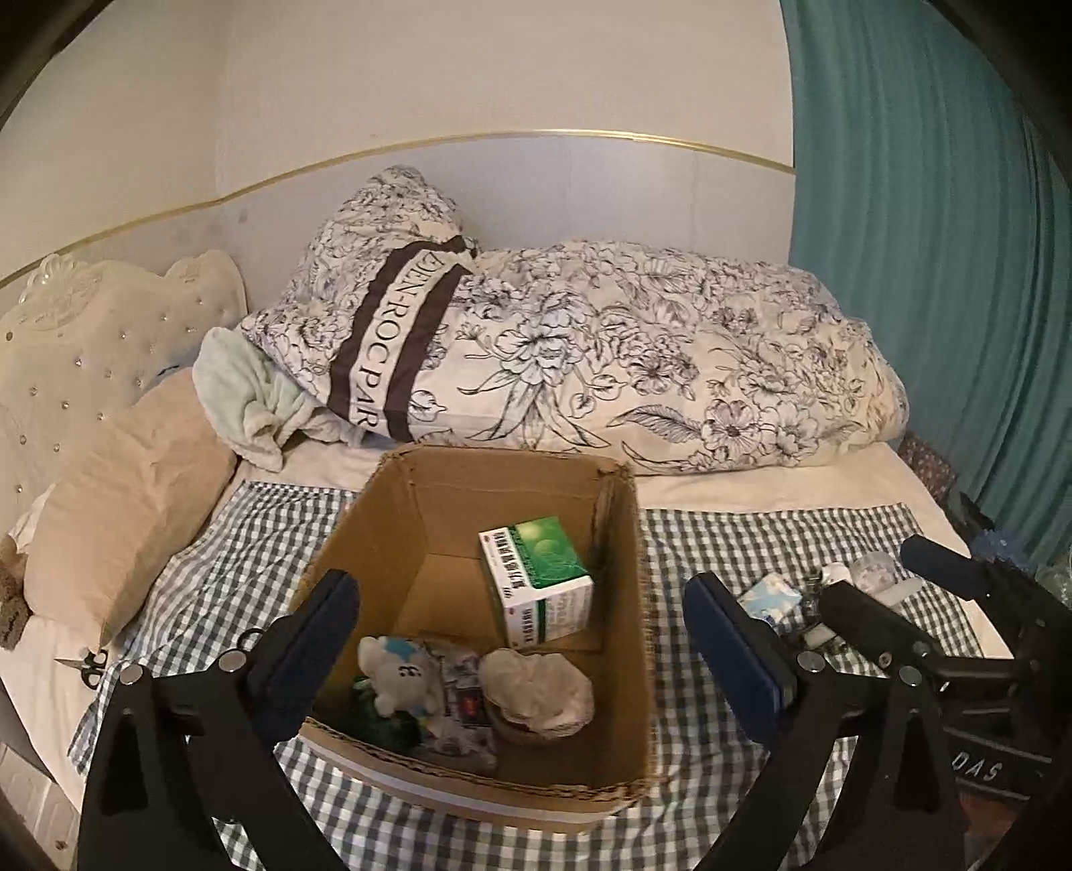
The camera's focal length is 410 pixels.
Please, the length of the green-and-white medicine box at 541,581?
(1) 0.113 meters
(2) 0.074 meters
1

Which of the beige cushion at 165,433 or the green-and-white medicine box at 541,581 is the shorter distance from the camera?
(1) the beige cushion
(2) the green-and-white medicine box
2

Tell me the distance from the viewpoint to the cardboard box at 407,539.
(1) 0.410 meters
(2) 1.331 meters
(3) 0.227 meters
(4) 0.739 meters
1

Can I get the width of the green-and-white medicine box at 541,581?
(1) 0.129 meters
(2) 0.076 meters
2

